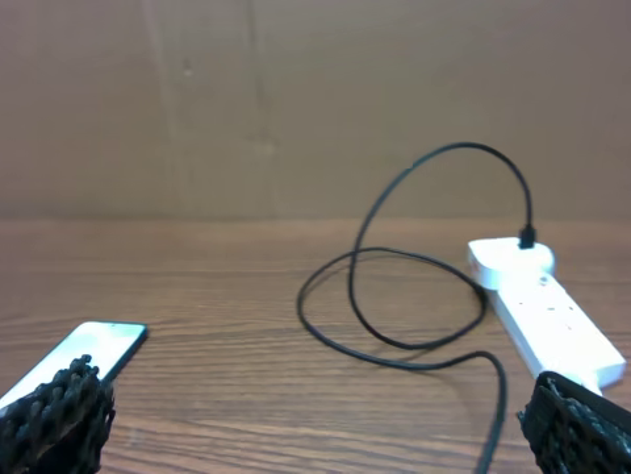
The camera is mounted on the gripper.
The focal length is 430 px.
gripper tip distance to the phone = 0.37 meters
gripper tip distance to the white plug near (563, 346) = 0.30 meters
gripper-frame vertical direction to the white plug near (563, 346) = down
